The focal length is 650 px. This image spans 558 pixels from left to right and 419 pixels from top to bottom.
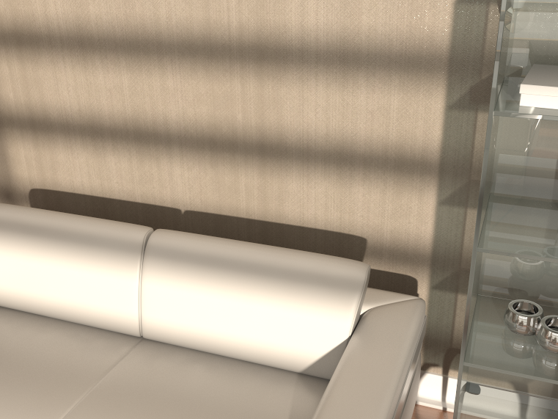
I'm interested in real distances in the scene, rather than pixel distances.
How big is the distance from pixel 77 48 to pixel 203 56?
52 cm

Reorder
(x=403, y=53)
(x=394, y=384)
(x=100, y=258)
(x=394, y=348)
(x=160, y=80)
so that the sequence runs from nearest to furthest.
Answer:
(x=394, y=384)
(x=394, y=348)
(x=403, y=53)
(x=100, y=258)
(x=160, y=80)

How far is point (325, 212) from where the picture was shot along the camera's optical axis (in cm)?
231

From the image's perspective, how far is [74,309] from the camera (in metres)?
2.22

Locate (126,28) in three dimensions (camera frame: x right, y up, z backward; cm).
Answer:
(-54, 64, -232)

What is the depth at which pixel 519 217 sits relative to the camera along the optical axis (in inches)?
64.1

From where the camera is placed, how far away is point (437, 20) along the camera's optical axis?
1925 mm

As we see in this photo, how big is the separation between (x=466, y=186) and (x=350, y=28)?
24.5 inches

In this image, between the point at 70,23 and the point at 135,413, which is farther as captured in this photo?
the point at 70,23

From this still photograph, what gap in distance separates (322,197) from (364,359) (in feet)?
2.35

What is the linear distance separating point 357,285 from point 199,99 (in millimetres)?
915

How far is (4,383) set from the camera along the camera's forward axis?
196cm

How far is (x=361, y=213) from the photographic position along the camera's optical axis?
2259 mm

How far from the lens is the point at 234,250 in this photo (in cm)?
201

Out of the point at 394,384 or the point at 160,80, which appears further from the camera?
the point at 160,80

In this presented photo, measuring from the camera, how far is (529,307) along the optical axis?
68.6 inches

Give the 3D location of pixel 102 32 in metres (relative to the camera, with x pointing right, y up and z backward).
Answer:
(-0.64, 0.64, -2.36)

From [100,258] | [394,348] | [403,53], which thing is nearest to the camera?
[394,348]

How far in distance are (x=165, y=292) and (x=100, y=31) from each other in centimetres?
99

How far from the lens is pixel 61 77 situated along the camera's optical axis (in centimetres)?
250

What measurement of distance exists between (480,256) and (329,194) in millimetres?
673

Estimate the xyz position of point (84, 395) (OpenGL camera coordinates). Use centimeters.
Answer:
(-57, -54, -191)

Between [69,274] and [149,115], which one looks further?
[149,115]
